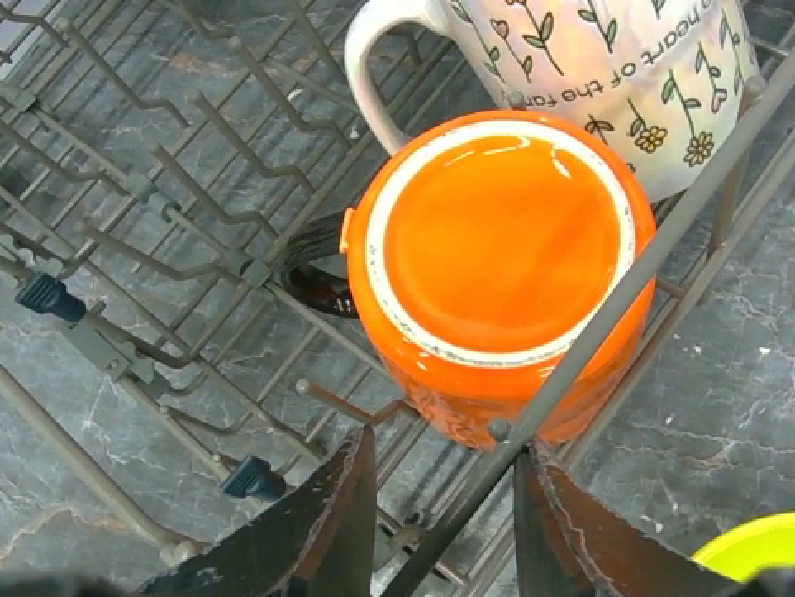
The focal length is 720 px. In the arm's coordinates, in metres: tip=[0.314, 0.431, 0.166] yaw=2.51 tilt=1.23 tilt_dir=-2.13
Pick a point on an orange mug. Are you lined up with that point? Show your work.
Orange mug: pixel (501, 222)
Going straight down, the gripper lands at: (527, 529)
Gap right in the picture ≈ 0.009 m, after correcting for the viewing angle (in raw pixels, the point is left of the landing spot)
Gap up in the picture ≈ 0.067 m
Picture right, in the arm's axes = (cos(yaw), sin(yaw)) = (cos(2.51), sin(2.51)) = (-0.807, 0.590)
Picture up, in the arm's axes = (-sin(yaw), cos(yaw)) = (-0.590, -0.807)
Move = gap right · picture right + gap up · picture up = 0.009 · (-0.807, 0.590) + 0.067 · (-0.590, -0.807) = (-0.047, -0.049) m
Goal = tip + move = (0.314, 0.431) + (-0.047, -0.049) = (0.267, 0.382) m
Length of the move = √((-0.047)² + (-0.049)²) = 0.068 m
Lined up (within 0.02 m)? 0.068 ≥ 0.02, so no
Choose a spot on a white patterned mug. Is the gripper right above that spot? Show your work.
White patterned mug: pixel (604, 45)
Going straight down, the gripper lands at: (527, 529)
Gap right in the picture ≈ 0.041 m
Gap up in the picture ≈ 0.125 m
Picture right, in the arm's axes = (cos(yaw), sin(yaw)) = (cos(2.51), sin(2.51)) = (-0.807, 0.590)
Picture up, in the arm's axes = (-sin(yaw), cos(yaw)) = (-0.590, -0.807)
Move = gap right · picture right + gap up · picture up = 0.041 · (-0.807, 0.590) + 0.125 · (-0.590, -0.807) = (-0.107, -0.077) m
Goal = tip + move = (0.314, 0.431) + (-0.107, -0.077) = (0.207, 0.354) m
Length of the move = √((-0.107)² + (-0.077)²) = 0.132 m
Lined up (within 0.02 m)? 0.132 ≥ 0.02, so no
